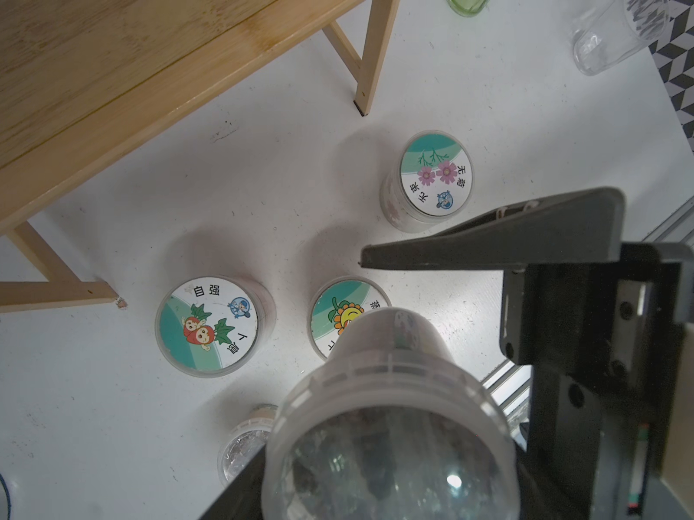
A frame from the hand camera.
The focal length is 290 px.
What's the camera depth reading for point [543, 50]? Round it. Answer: Roughly 0.40 m.
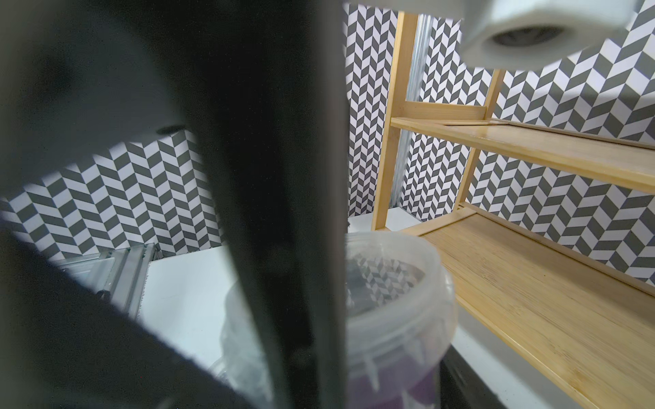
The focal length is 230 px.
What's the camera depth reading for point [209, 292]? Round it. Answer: Roughly 0.41 m.
